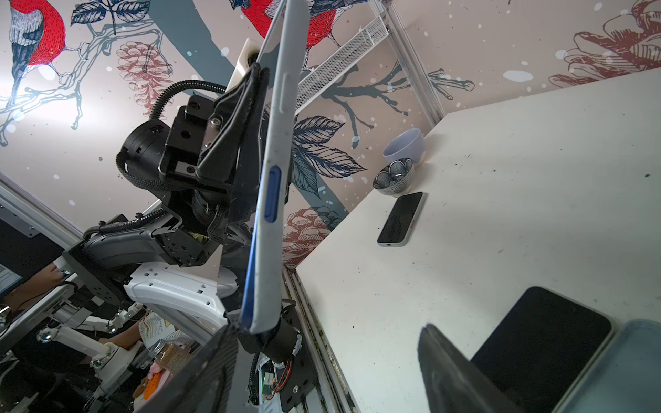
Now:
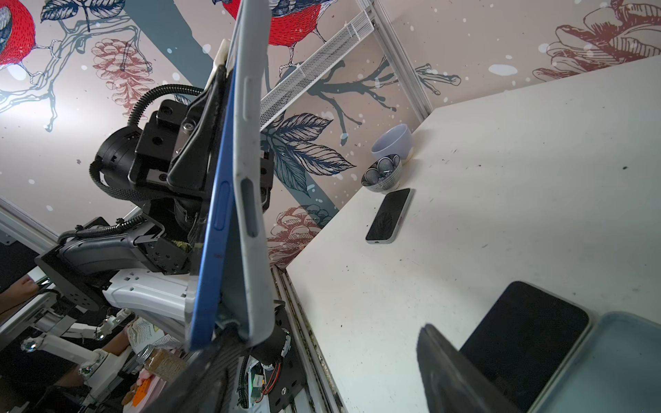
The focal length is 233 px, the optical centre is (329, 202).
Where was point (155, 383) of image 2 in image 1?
[165, 377]
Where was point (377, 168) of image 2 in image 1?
[389, 171]
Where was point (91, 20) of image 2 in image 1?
[117, 24]
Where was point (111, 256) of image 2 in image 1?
[131, 250]
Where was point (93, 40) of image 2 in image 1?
[118, 42]
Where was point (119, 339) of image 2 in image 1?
[129, 334]
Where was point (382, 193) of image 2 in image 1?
[394, 196]
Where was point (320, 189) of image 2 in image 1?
[331, 191]
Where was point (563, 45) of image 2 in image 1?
[581, 52]
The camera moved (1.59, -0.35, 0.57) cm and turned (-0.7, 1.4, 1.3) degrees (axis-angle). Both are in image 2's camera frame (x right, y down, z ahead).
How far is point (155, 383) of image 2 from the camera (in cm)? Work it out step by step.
In image 1: (165, 377)
Lens distortion: small, but non-square pixels can throw off triangulation
Estimated depth ≈ 62.2 cm
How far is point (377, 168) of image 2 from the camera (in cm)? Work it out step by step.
In image 1: (389, 171)
Lens distortion: small
With the camera's turn undone = (389, 171) rotated by (0.7, -1.4, -1.3) degrees = (382, 167)
Parallax in x = 382 − 377 = 5 px, too small to triangulate
Estimated depth ≈ 65.2 cm
